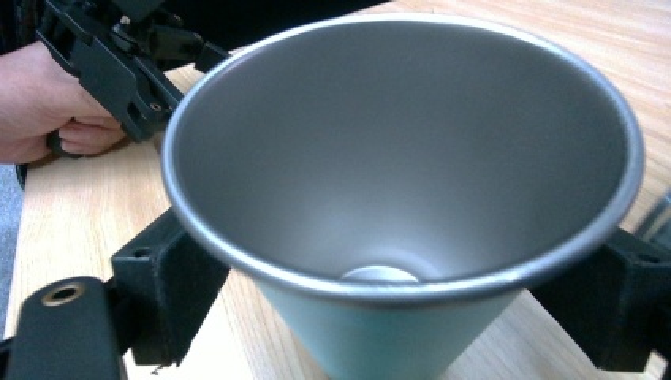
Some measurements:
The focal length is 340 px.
[request] Please report the distance between the lens and pixel (629, 287). Use cm.
[reply] 6.2
[request] Please report the distance between the lens and pixel (617, 258). Use cm.
[reply] 6.3
[request] Please report the distance between the lens and pixel (87, 154). Use cm.
[reply] 23.6
